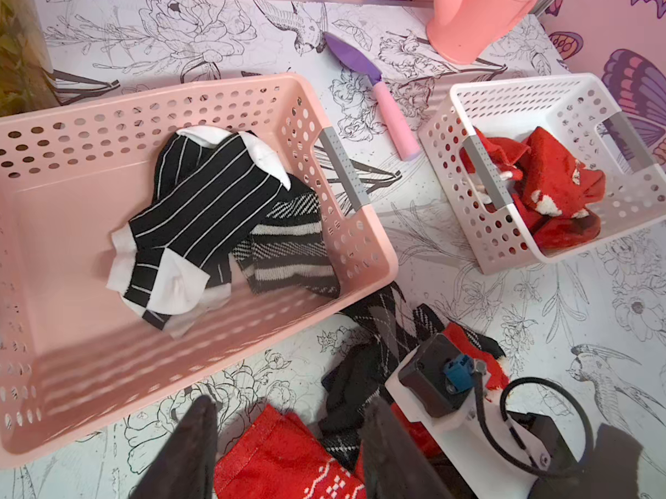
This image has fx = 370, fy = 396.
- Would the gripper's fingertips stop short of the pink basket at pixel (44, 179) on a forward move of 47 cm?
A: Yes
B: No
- B: No
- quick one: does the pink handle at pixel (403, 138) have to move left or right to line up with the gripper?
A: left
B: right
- A: left
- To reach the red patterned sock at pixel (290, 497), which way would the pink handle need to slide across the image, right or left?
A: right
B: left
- B: left
